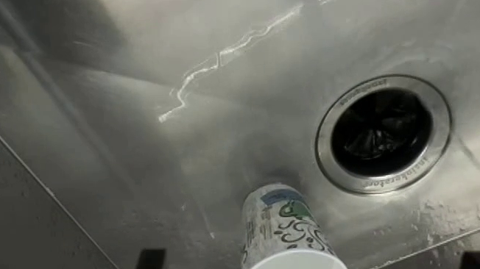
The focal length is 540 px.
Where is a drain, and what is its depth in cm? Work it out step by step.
Position in the image: (383, 136)
Edge pixels: (319, 162), (447, 107)
Size in pixels = sqrt((447 - 319)^2 + (162 - 107)^2) = 139 px
Actual size ≈ 11.3 cm
Depth = focal length * actual size / size in pixels = 540 * 11.3 / 139 = 43.9 cm
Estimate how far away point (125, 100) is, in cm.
43.6
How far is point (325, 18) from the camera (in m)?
0.402
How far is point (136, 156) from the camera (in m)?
0.466
